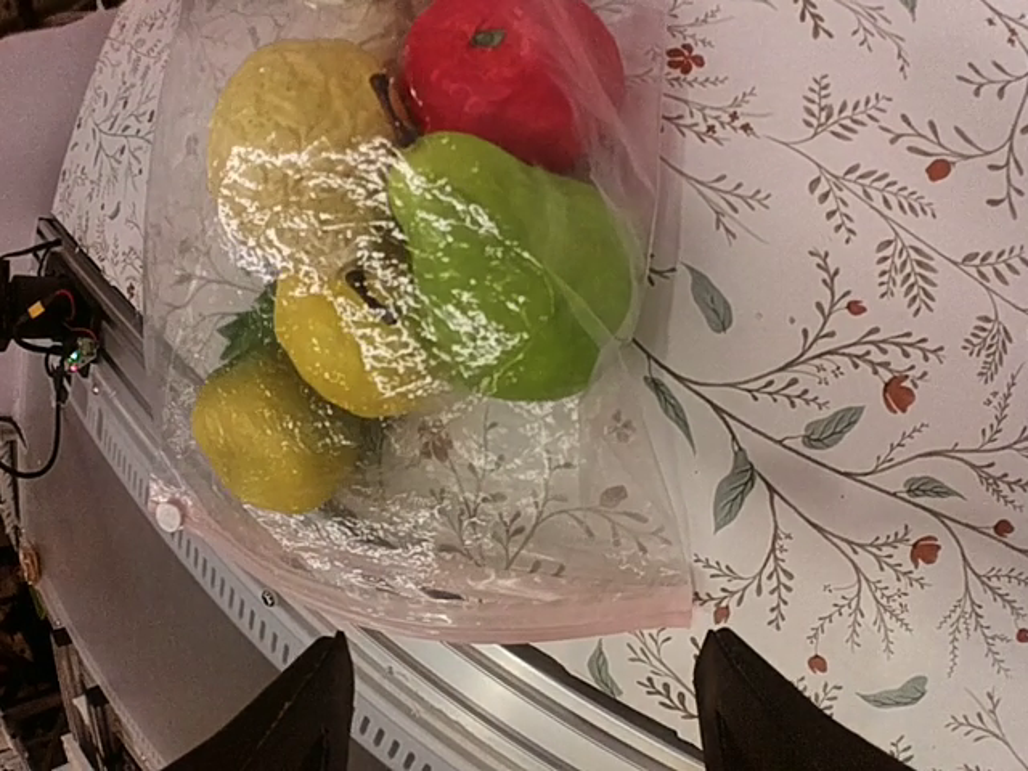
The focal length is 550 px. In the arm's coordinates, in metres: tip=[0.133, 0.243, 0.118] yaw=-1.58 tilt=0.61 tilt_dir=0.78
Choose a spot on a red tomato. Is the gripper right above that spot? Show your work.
Red tomato: pixel (476, 81)
Where the gripper would land: (655, 517)
Offset right in the image ≈ -0.030 m
Offset up in the image ≈ 0.136 m
Image right, in the arm's axes = (cos(yaw), sin(yaw)) = (cos(-1.58), sin(-1.58)) = (-0.009, -1.000)
Image up, in the arm's axes = (-sin(yaw), cos(yaw)) = (1.000, -0.009)
Move = offset right × image right + offset up × image up = -0.030 × (-0.009, -1.000) + 0.136 × (1.000, -0.009) = (0.136, 0.029) m
Target = tip + move = (0.133, 0.243) + (0.136, 0.029) = (0.269, 0.272) m
Length of the move = √(0.136² + 0.029²) = 0.139 m
Lined up (within 0.02 m)? 0.139 ≥ 0.02, so no
